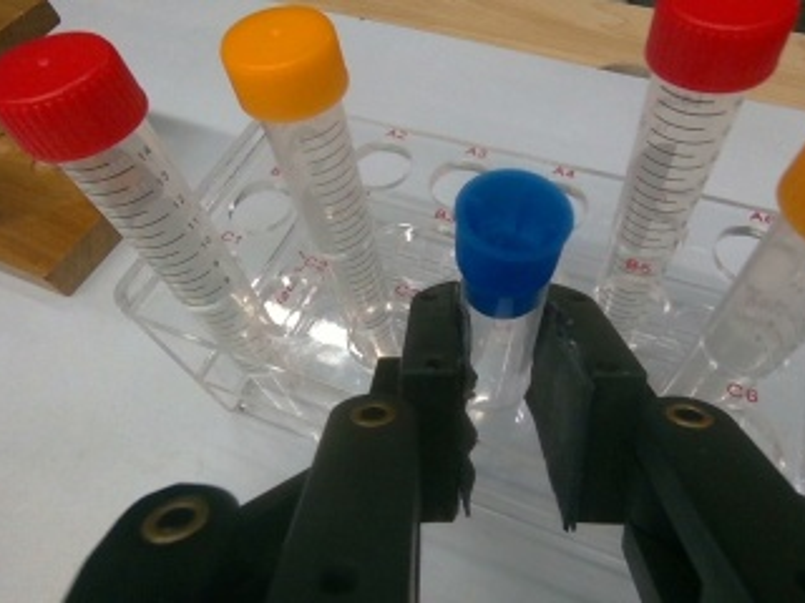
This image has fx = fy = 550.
Could you tell me the width of the blue cap at (514,207), in inches? 0.5
